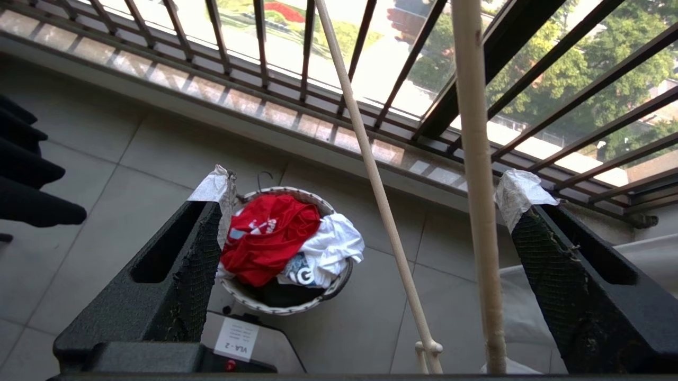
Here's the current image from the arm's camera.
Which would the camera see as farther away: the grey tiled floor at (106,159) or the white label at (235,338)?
the grey tiled floor

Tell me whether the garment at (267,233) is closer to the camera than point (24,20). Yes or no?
yes

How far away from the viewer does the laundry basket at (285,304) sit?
932 mm

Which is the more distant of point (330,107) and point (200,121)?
point (200,121)

